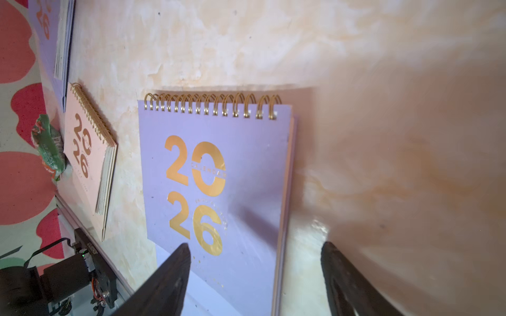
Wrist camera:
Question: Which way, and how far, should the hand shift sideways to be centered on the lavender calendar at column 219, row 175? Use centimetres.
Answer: Roughly 2.4 cm to the left.

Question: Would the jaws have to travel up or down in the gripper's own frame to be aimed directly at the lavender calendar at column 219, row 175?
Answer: Go up.

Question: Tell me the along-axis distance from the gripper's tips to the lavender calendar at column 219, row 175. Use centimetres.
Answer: 3.8 cm ahead.

